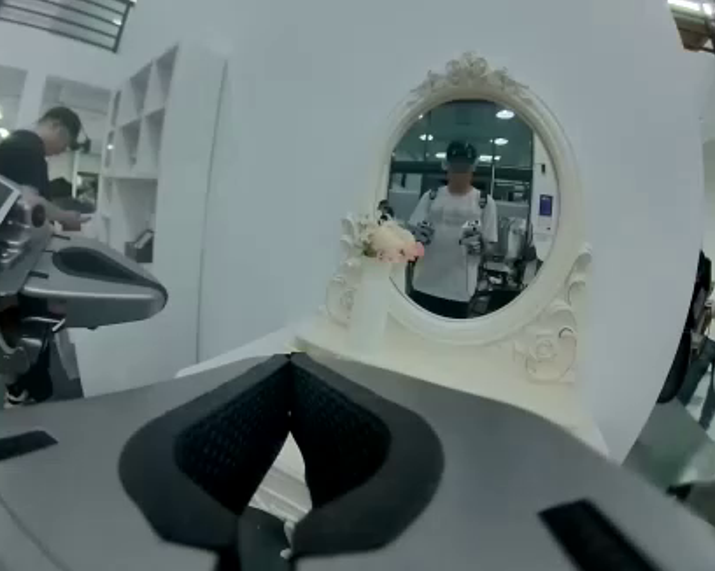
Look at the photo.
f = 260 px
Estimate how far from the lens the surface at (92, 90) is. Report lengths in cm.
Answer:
158.7cm
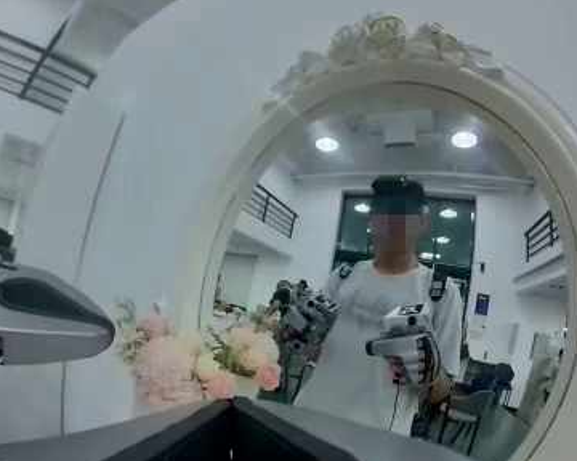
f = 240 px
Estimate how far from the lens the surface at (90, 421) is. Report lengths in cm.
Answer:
45.6cm
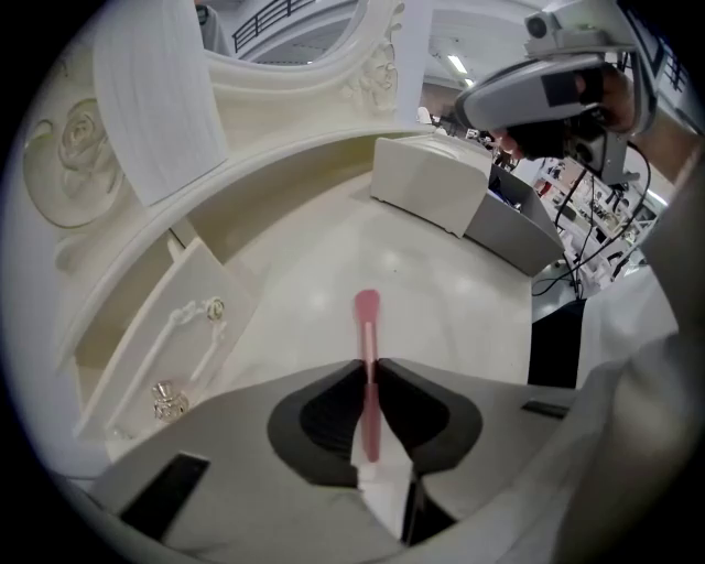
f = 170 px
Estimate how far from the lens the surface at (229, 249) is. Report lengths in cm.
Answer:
16.2cm
